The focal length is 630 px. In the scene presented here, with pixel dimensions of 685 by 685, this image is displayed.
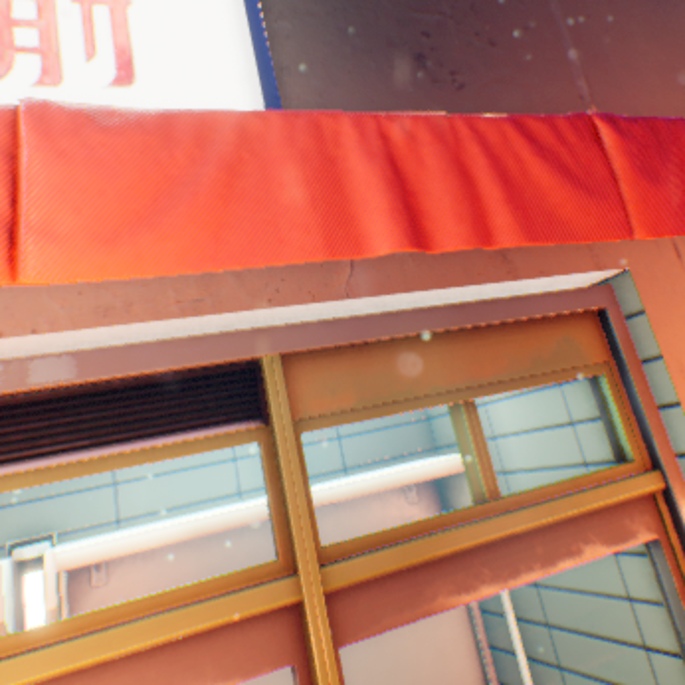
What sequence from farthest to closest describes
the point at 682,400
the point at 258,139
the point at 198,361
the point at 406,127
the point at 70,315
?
the point at 682,400 > the point at 198,361 > the point at 70,315 > the point at 406,127 > the point at 258,139

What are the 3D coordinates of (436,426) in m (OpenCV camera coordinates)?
(0.62, 0.52, 4.43)

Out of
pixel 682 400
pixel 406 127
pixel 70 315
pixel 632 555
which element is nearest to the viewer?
pixel 406 127

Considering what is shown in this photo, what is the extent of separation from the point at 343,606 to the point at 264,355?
0.83m

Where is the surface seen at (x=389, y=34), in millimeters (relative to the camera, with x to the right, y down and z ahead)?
(235, -1556, 2983)

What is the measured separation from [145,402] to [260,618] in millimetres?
740

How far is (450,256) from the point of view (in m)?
2.45

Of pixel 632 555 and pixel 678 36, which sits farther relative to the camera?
pixel 678 36

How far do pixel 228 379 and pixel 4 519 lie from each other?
2.01 m

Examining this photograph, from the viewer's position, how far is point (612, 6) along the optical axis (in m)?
3.73

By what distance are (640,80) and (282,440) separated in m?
3.10

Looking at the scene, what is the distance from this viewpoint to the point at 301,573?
82.7 inches

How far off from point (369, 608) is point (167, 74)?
2.09m

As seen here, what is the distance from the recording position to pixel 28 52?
2.22 metres

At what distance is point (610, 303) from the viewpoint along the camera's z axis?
2855mm

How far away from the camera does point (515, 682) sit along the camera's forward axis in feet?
13.4

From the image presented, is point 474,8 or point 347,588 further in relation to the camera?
point 474,8

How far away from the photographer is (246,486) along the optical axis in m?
3.95

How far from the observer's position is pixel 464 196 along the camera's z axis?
1.29 m

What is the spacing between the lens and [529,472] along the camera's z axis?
11.9 ft

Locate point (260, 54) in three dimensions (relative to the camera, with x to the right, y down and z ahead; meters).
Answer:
(-0.36, -1.27, 2.60)

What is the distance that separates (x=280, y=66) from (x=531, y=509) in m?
2.09
